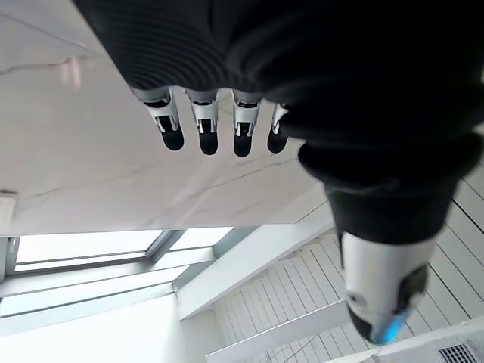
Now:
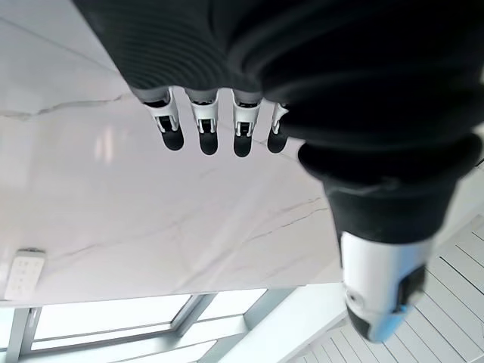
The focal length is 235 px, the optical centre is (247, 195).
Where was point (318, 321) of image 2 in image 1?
[272, 253]
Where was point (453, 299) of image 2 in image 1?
hidden
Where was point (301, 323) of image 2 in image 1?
[258, 254]
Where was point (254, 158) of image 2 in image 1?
hidden
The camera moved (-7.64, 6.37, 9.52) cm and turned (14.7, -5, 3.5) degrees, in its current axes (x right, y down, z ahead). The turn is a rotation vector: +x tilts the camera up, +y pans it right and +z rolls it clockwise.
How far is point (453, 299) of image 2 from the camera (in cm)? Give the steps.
Match in image 1: hidden, so can't triangulate
Depth ≈ 134.0 cm
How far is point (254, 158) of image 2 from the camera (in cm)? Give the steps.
Match in image 1: hidden, so can't triangulate
Depth ≈ 68.7 cm
